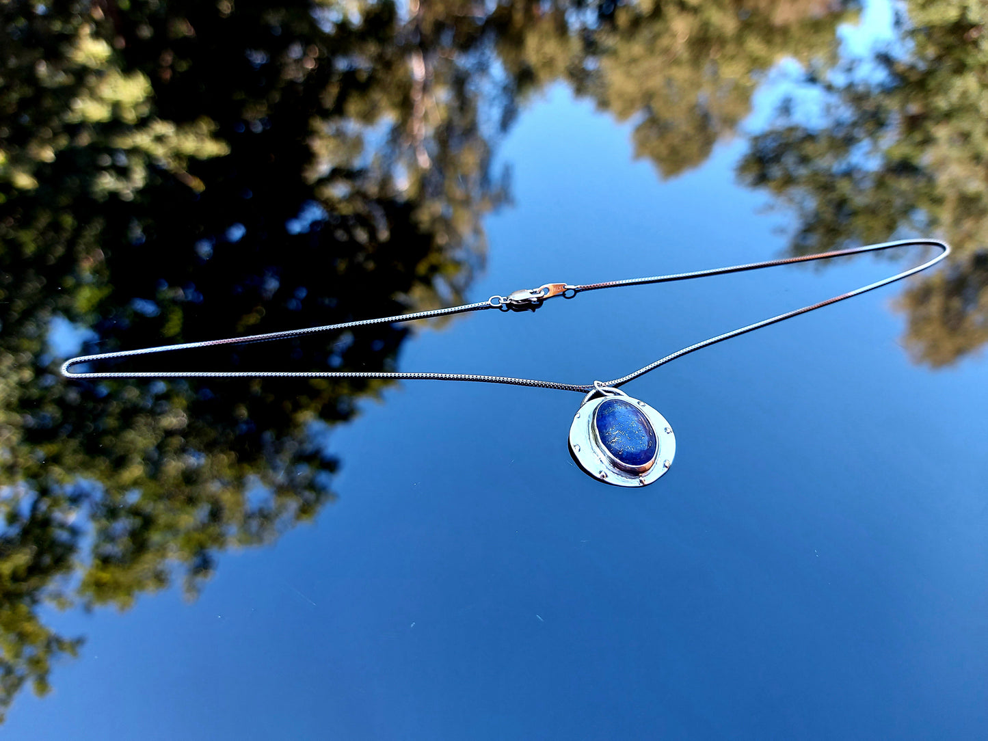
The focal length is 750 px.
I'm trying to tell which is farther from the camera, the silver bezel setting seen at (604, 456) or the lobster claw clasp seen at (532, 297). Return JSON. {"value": "lobster claw clasp"}
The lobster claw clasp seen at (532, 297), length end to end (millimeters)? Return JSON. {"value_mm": 22}
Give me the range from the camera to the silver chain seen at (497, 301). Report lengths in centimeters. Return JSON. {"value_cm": 19.1}
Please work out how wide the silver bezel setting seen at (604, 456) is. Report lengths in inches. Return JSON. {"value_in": 0.9}
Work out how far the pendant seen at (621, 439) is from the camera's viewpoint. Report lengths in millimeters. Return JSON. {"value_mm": 159}
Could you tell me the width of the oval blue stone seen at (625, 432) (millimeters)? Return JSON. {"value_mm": 11}
